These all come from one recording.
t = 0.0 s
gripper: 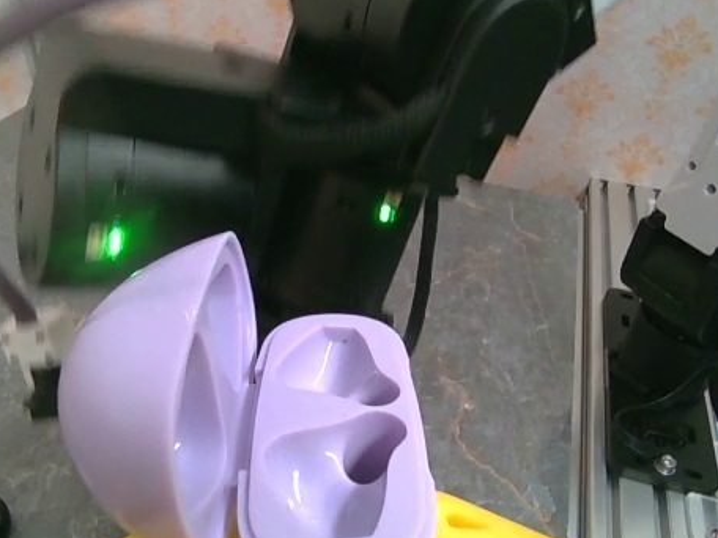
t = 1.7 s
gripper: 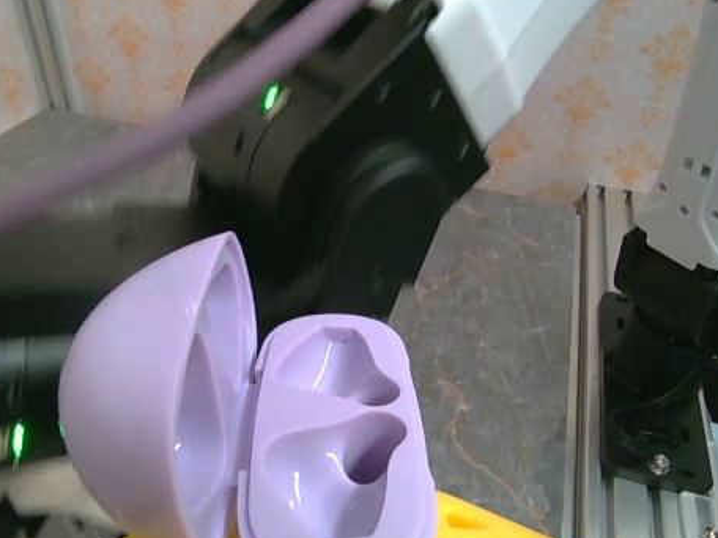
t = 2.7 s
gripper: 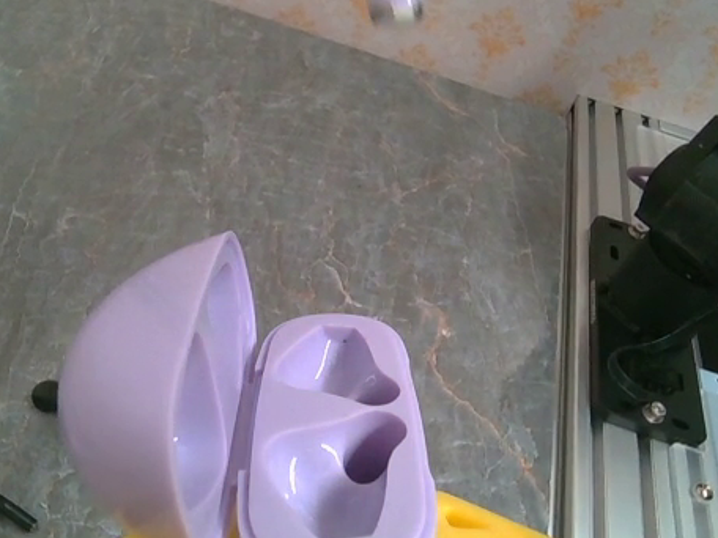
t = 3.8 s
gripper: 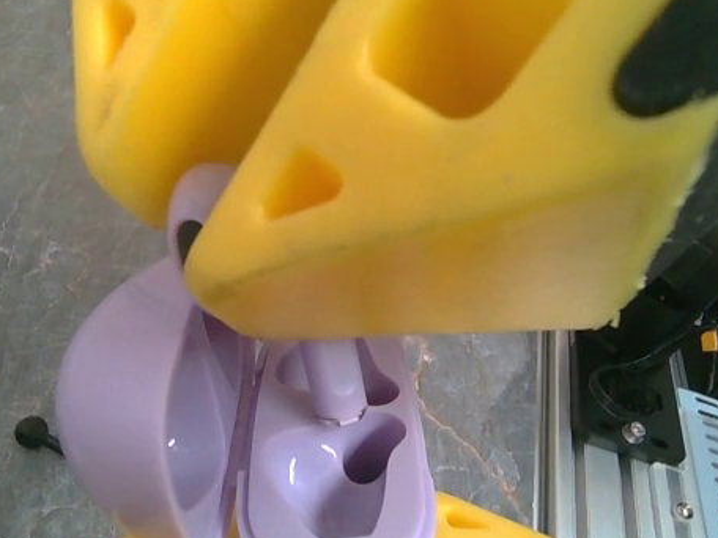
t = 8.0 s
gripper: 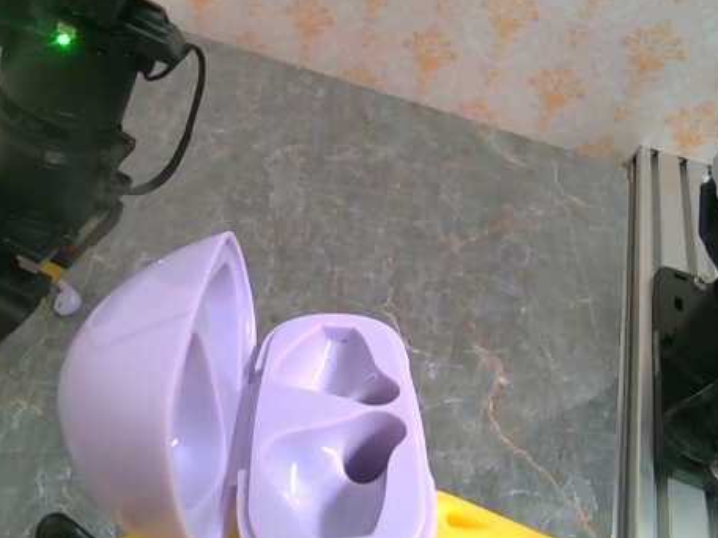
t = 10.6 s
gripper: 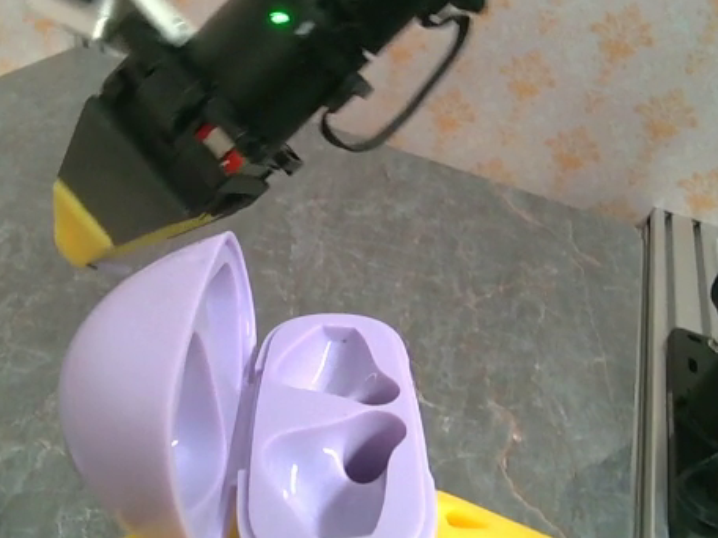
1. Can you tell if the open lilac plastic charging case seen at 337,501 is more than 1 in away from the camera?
yes
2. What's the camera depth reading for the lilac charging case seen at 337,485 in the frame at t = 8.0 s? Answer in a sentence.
Looking through the camera, the lilac charging case seen at 337,485 in the frame at t = 8.0 s is about 2.7 in away.
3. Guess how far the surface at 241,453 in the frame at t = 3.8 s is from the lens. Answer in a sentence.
The surface at 241,453 in the frame at t = 3.8 s is at a depth of 2.7 in.
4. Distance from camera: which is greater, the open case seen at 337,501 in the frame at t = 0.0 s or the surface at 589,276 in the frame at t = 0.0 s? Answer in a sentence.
Of the open case seen at 337,501 in the frame at t = 0.0 s and the surface at 589,276 in the frame at t = 0.0 s, the more distant from the viewpoint is the surface at 589,276 in the frame at t = 0.0 s.
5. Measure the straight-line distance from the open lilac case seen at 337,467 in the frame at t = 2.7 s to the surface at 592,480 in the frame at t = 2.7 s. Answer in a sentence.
Going straight from the open lilac case seen at 337,467 in the frame at t = 2.7 s to the surface at 592,480 in the frame at t = 2.7 s covers 12.9 in.
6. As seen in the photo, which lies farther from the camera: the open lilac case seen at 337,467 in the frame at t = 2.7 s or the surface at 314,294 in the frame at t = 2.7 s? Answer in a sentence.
Between the open lilac case seen at 337,467 in the frame at t = 2.7 s and the surface at 314,294 in the frame at t = 2.7 s, the greater distance from the camera belongs to the surface at 314,294 in the frame at t = 2.7 s.
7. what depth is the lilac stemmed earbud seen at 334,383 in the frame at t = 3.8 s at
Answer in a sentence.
The distance between the lens and the lilac stemmed earbud seen at 334,383 in the frame at t = 3.8 s is 2.7 in.
